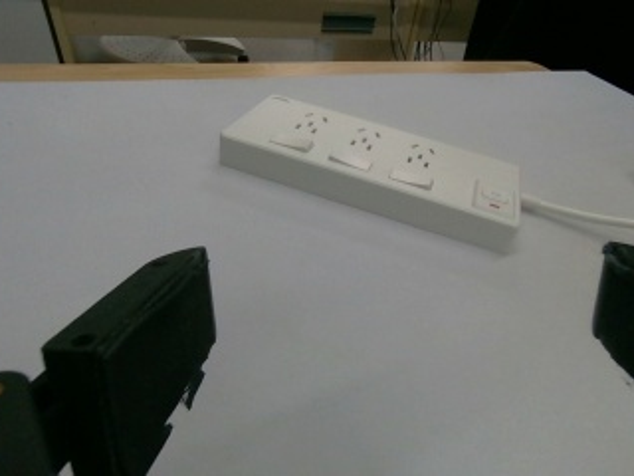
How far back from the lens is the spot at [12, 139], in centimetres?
31.9cm
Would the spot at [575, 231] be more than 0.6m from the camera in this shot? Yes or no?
No
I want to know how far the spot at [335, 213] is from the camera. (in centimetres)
29.4cm
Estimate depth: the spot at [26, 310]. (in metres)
0.213m
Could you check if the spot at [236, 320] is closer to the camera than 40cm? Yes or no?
Yes
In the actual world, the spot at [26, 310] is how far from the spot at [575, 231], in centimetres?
34.7cm
